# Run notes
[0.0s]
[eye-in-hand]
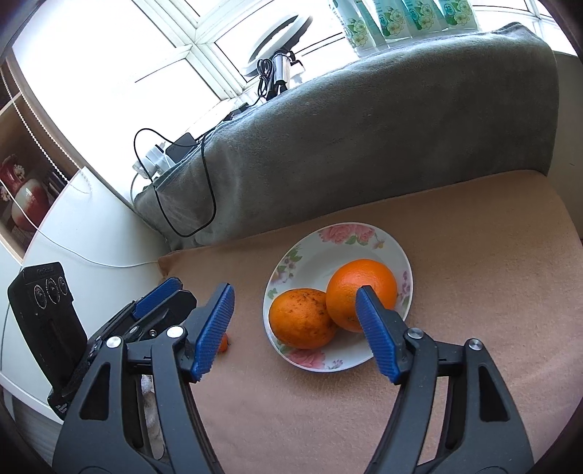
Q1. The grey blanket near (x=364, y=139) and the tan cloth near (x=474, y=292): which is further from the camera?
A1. The grey blanket

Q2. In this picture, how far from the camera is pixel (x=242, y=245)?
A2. 42.6 cm

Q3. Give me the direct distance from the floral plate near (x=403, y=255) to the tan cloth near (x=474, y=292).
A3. 8.9 cm

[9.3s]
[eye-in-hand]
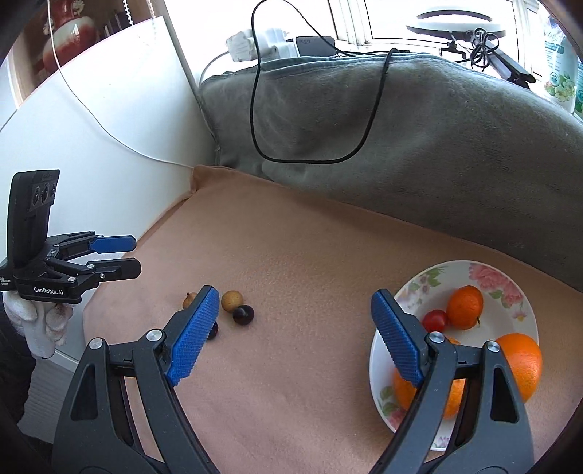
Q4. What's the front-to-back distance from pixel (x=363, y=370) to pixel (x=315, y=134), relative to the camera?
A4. 7.6 cm

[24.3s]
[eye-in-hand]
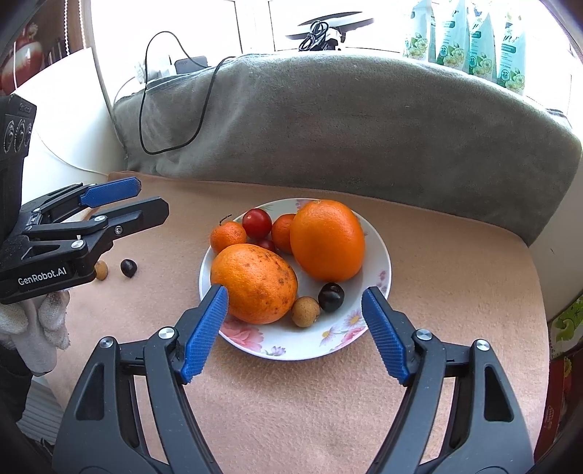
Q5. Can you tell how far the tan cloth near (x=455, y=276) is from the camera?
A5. 19.1 cm

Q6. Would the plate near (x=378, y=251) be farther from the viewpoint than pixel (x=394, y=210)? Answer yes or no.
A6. No

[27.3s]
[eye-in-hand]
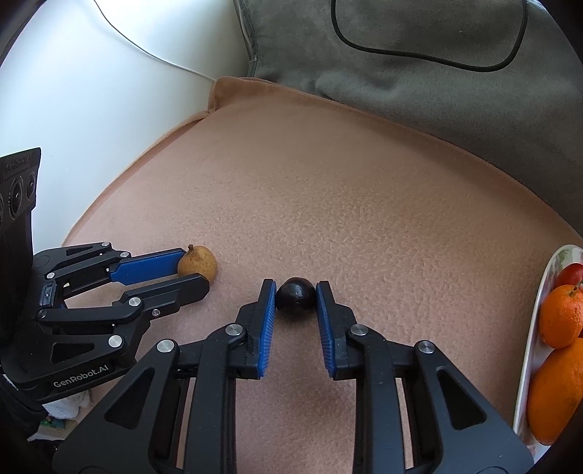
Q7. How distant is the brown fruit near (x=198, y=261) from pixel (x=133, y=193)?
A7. 17.5 cm

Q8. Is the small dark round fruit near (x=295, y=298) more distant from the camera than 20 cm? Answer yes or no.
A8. No

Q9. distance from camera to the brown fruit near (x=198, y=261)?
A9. 13.2 cm

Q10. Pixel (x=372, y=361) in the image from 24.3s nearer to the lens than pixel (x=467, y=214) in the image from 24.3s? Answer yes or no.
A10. Yes

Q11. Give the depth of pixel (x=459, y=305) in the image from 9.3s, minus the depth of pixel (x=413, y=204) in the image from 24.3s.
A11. -11.0 cm

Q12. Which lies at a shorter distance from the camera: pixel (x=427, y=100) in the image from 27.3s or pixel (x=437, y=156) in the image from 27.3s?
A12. Pixel (x=427, y=100) in the image from 27.3s

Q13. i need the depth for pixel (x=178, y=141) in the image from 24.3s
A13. 31.1 cm

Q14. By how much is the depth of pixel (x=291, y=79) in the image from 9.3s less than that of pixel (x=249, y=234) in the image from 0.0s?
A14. 18.7 cm

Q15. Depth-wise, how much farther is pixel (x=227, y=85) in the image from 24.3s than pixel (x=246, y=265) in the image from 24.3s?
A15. 7.1 cm

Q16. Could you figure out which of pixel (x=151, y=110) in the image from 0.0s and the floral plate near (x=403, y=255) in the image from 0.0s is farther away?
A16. Pixel (x=151, y=110) in the image from 0.0s

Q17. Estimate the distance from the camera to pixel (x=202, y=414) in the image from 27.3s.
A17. 3.9 cm

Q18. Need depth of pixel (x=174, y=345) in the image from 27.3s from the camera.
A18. 6.5 cm

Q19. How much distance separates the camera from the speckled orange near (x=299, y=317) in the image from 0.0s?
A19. 19.4 cm

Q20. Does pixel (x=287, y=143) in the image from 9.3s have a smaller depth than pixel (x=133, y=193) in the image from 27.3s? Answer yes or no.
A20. No

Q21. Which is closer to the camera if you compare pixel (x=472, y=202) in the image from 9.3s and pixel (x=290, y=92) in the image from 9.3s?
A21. Pixel (x=472, y=202) in the image from 9.3s

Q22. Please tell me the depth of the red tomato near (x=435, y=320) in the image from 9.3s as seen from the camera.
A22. 15.6 cm

